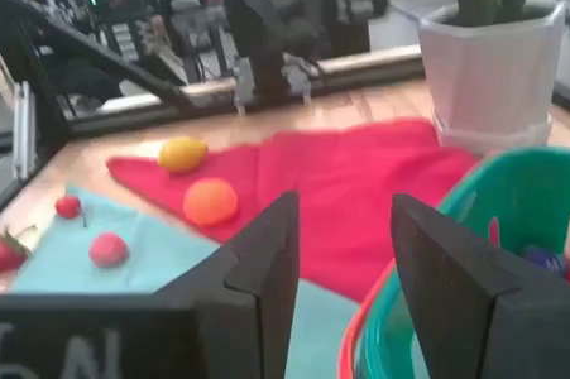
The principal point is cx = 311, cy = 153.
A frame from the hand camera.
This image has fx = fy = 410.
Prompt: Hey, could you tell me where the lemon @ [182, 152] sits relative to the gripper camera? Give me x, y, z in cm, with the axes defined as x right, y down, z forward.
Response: (-15.4, 0.4, 49.8)

